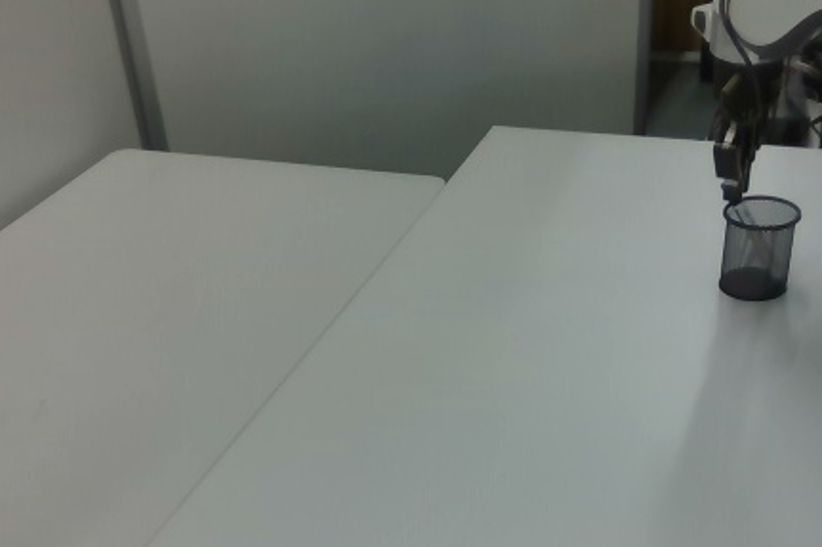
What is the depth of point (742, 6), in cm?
110.7
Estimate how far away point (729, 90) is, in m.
1.287
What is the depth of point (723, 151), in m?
1.305
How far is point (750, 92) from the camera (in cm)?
127.9
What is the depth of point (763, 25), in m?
1.102
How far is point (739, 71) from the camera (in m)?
1.287
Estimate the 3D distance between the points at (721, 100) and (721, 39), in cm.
7.3
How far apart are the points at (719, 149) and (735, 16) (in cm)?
20.7
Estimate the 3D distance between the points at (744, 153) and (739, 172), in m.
0.025
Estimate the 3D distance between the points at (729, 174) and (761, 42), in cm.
24.3
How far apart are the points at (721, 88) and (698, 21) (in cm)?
8.6
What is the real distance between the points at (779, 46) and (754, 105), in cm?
17.8
